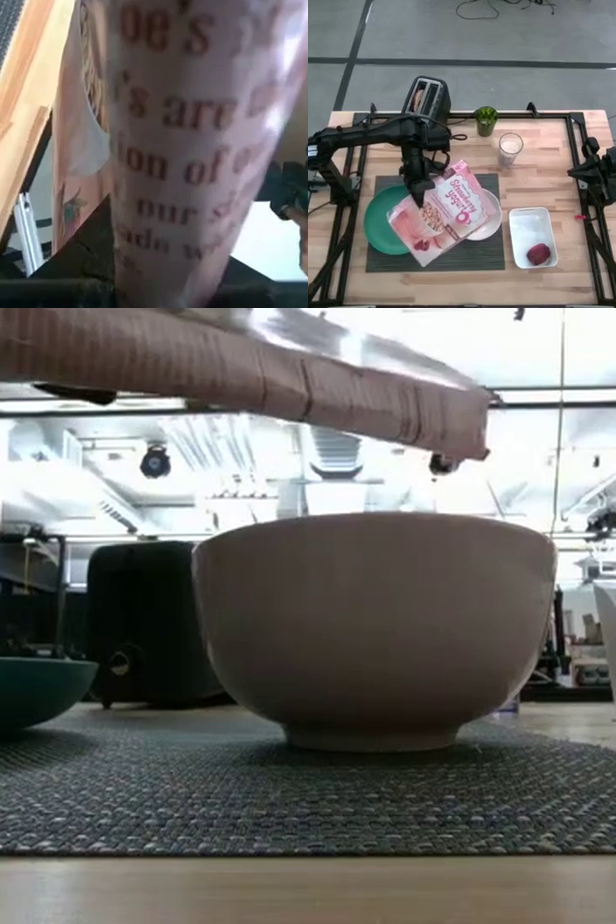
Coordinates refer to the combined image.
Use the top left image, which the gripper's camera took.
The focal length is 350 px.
Along the camera's viewing axis, the point at column 177, row 171 is 0.050 m out.
As far as I can tell, the point at column 88, row 249 is 0.068 m from the camera.
The estimated depth of the point at column 26, row 129 from the camera is 0.421 m.
The camera's distance to the point at column 4, row 11 comes out to 0.318 m.
The point at column 162, row 255 and the point at column 10, row 56 sit about 0.350 m from each other.
When the point at column 162, row 255 and the point at column 10, row 56 are compared by camera distance, the farther is the point at column 10, row 56.
